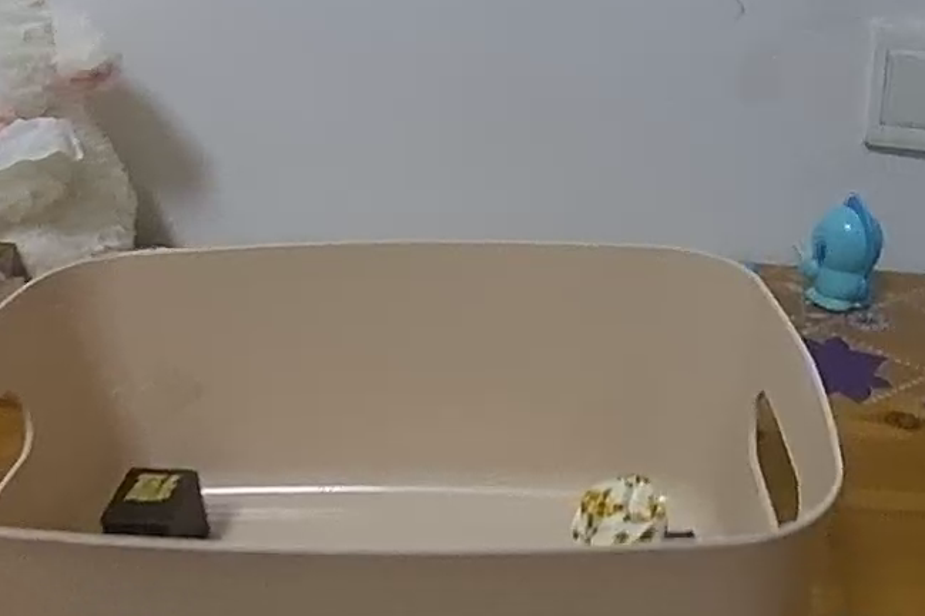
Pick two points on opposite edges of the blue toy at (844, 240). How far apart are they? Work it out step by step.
Real span: about 7.4 cm
Opposite edges: (829, 310), (854, 196)
Apparent span = sqrt((854 - 829)^2 + (310 - 196)^2) = 117 px
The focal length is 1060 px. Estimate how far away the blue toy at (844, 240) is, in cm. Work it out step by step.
Distance = focal length * real span / apparent span = 1060 * 7.4 / 117 = 67.0 cm
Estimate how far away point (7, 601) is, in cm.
25.9
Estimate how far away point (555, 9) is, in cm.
66.3
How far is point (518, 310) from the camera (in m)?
0.43
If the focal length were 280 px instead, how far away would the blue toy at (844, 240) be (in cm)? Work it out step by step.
Distance = focal length * real span / apparent span = 280 * 7.4 / 117 = 17.7 cm
